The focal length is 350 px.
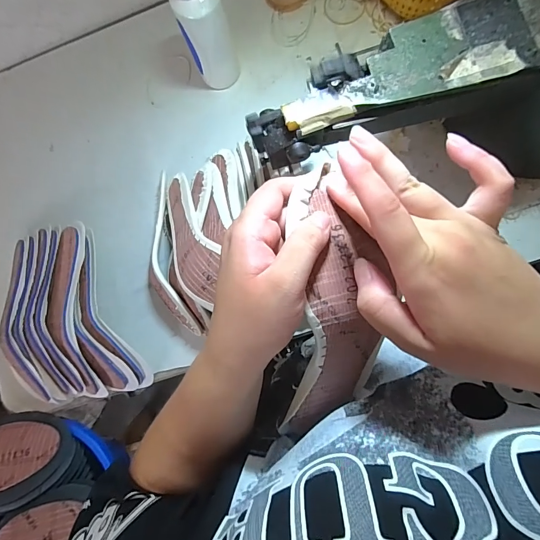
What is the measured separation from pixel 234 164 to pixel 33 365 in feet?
1.168

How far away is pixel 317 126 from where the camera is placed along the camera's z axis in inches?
11.66

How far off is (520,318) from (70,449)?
21.84 inches

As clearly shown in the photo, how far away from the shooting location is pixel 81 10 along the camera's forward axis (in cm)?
47.3

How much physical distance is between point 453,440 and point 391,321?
9.3 centimetres

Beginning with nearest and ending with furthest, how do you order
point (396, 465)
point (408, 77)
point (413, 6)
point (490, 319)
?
point (490, 319) → point (396, 465) → point (408, 77) → point (413, 6)

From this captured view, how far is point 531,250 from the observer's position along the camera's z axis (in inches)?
17.30

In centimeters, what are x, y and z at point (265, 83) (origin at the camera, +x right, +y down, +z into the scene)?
(-0.7, -26.4, 48.3)

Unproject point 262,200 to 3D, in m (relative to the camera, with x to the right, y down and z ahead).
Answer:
(-0.005, -0.046, 0.228)

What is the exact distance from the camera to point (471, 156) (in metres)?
0.196

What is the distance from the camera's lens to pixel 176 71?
0.496 meters

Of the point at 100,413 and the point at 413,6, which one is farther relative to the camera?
the point at 100,413

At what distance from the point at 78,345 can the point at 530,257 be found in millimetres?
561

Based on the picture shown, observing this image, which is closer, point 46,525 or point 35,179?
point 46,525

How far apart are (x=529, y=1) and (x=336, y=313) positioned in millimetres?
289

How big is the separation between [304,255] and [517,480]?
159 millimetres

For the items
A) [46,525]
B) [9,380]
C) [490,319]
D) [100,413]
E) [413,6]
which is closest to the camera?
[490,319]

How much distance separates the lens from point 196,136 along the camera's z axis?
1.622 feet

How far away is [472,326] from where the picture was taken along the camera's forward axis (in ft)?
0.601

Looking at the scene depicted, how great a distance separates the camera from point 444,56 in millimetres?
276

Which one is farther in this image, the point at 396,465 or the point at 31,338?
the point at 31,338

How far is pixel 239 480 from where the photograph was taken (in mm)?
269

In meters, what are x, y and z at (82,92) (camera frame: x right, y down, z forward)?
(-0.286, -0.271, 0.514)
